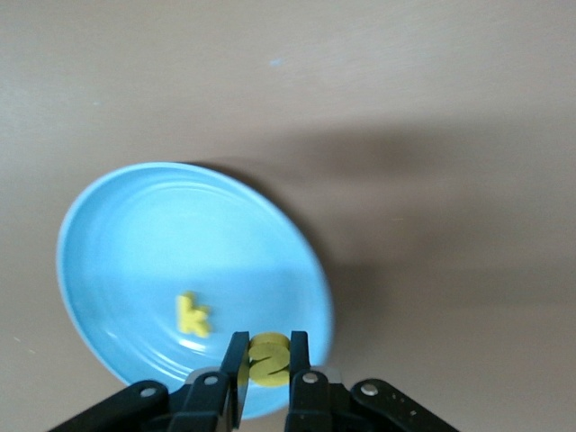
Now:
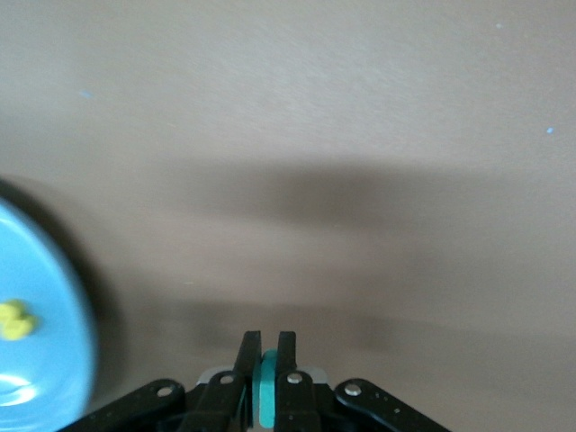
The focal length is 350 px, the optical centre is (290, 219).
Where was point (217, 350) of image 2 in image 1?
[436, 278]
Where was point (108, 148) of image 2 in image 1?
[305, 106]
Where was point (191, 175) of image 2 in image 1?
[391, 110]
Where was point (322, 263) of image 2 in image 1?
[544, 165]
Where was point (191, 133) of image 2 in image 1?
[387, 69]
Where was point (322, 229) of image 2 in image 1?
[540, 130]
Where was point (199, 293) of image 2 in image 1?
[412, 226]
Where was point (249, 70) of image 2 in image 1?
out of view
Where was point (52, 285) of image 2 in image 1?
[277, 246]
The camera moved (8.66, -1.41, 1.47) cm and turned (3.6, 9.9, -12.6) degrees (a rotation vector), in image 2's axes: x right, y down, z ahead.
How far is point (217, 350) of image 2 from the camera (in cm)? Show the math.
Same point in image 1: (436, 278)
Lens distortion: small
Corrected for the turn = (436, 278) rotated by (-3.6, -9.9, 12.6) degrees = (353, 320)
Disparity in x = 353 - 217 = 136 px
Pixels from centre = 353 - 290 = 63 px
Depth = (focal length * move right - pixels from centre * move ahead) / disparity = (350 * 8.66 - 63 * 1.47) / 136 = (3031 - 92.61) / 136 = 2938.39 / 136 = 21.6 cm
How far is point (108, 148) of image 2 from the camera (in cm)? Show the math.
Same point in image 1: (305, 106)
Lens distortion: small
Corrected for the turn = (305, 106) rotated by (-3.6, -9.9, 12.6) degrees = (267, 129)
Disparity in x = 267 - 108 = 159 px
Pixels from centre = 267 - 290 = -23 px
Depth = (focal length * move right - pixels from centre * move ahead) / disparity = (350 * 8.66 - (-23) * 1.47) / 159 = (3031 - (-33.81)) / 159 = 3064.81 / 159 = 19.3 cm
